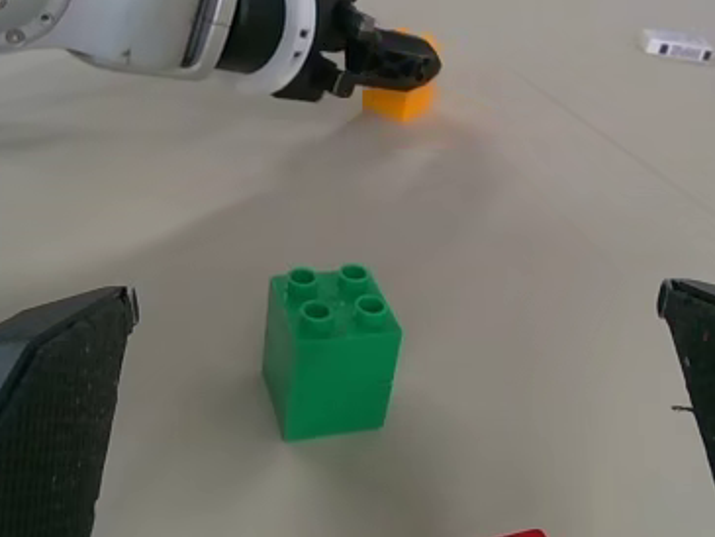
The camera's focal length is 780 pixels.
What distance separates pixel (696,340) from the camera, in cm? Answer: The camera is 9.5 cm from pixel (696,340).
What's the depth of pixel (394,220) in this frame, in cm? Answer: Its depth is about 34.3 cm.
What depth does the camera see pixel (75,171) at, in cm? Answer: The depth is 33.8 cm.
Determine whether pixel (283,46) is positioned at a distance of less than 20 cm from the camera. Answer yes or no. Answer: No.
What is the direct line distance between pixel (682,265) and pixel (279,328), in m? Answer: My estimate is 0.204 m.
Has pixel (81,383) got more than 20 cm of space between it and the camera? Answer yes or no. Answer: No.
